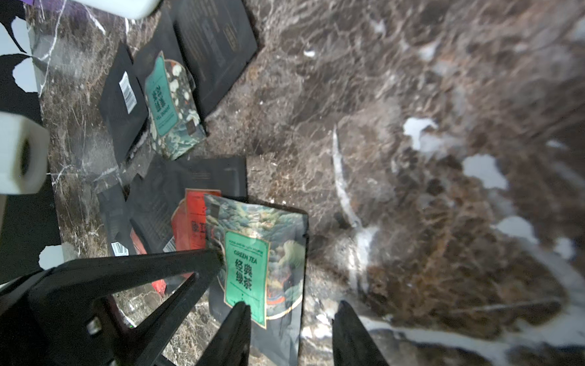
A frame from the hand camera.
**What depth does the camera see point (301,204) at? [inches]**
~4.6in

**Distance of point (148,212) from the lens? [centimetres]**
~20.1cm

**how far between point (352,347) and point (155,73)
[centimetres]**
~20.1cm

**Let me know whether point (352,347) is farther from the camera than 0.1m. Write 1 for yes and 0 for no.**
0

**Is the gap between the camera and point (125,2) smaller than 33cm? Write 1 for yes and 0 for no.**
1

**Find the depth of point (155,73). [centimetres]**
~16.6cm

